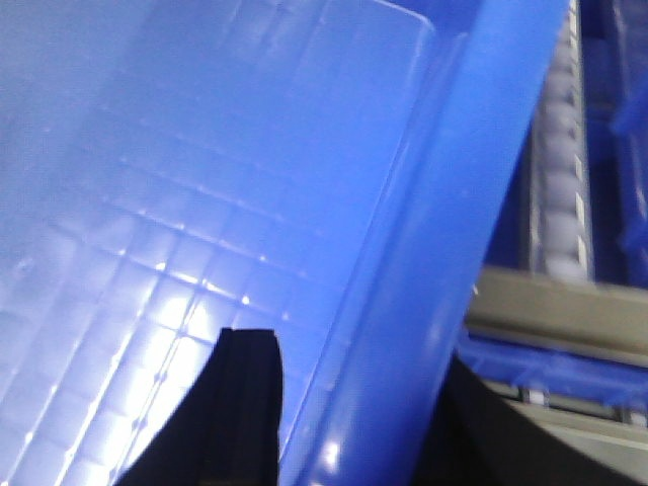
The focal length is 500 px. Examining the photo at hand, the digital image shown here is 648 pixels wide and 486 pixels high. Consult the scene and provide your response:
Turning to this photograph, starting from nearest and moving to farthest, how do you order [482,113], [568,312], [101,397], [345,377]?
1. [345,377]
2. [482,113]
3. [101,397]
4. [568,312]

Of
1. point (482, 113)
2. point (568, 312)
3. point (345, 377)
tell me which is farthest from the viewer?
point (568, 312)

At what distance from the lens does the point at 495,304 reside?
30.4 cm

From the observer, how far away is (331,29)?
28.4 cm

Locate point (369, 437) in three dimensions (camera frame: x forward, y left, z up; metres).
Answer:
(0.088, -0.008, -0.037)

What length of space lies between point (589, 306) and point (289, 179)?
0.626ft

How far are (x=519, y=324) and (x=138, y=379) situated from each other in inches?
8.76

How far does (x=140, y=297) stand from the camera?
9.55 inches

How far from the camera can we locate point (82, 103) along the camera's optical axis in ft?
0.885

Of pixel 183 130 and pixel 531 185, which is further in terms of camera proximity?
pixel 531 185

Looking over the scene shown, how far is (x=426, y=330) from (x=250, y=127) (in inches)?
7.46

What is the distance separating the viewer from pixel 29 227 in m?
0.249

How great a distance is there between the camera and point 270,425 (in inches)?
3.25

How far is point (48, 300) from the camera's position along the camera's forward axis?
0.791 feet

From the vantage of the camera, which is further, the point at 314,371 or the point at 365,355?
the point at 314,371

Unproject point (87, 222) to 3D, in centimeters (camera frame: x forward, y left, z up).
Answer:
(25.1, 11.7, 0.2)

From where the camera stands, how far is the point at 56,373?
9.12 inches

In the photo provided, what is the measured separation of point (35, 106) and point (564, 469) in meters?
0.290

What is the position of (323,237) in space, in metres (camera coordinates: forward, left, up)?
(0.251, 0.000, -0.006)

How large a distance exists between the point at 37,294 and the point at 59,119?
92 mm

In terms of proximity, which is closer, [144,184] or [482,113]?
[482,113]

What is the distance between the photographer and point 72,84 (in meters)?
0.273

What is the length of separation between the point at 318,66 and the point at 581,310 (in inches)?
8.22
